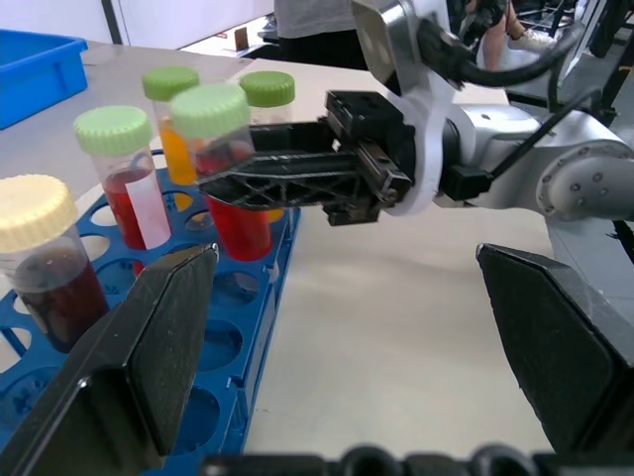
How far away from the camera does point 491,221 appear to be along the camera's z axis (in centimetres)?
33.2

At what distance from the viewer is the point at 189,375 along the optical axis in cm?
8.1

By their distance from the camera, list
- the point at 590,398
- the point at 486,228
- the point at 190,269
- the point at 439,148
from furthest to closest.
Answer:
the point at 486,228 → the point at 439,148 → the point at 190,269 → the point at 590,398

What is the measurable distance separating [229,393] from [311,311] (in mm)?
98

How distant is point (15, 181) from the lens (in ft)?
0.483

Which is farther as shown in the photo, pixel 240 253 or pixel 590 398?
pixel 240 253

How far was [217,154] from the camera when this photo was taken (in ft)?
0.575

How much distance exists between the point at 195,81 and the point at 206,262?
188mm

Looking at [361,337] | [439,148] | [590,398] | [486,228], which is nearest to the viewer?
[590,398]

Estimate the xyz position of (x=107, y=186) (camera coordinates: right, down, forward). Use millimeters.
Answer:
(-108, -27, 200)

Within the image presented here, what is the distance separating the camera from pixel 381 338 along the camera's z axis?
0.240 meters

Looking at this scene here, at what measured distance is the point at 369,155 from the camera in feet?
0.591

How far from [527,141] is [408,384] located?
14.7 centimetres

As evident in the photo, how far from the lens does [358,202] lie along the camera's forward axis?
7.83 inches

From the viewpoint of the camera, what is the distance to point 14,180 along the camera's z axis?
147 mm

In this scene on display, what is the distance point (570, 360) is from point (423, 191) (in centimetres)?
13.4

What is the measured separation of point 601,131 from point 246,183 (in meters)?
0.198

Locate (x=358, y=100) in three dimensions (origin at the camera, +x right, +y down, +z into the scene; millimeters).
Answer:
(21, -70, 198)

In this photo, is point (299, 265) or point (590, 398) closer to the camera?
point (590, 398)

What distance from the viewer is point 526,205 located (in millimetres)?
237

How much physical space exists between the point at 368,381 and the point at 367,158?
0.123 m

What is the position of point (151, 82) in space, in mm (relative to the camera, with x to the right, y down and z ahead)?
(-102, -96, 238)

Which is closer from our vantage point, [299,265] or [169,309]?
[169,309]
